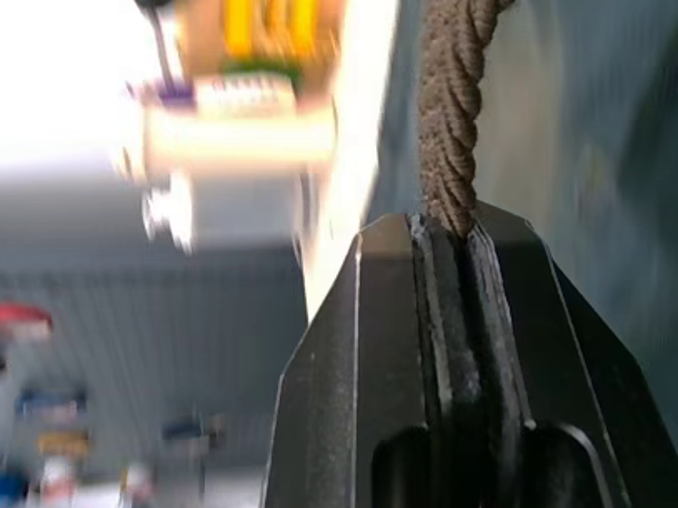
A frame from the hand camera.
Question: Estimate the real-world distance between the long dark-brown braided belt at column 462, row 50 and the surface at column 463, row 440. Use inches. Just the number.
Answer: 1.7

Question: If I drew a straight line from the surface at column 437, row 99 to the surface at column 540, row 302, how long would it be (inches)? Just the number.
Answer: 1.1

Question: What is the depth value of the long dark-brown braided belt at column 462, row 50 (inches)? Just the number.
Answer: 2.9

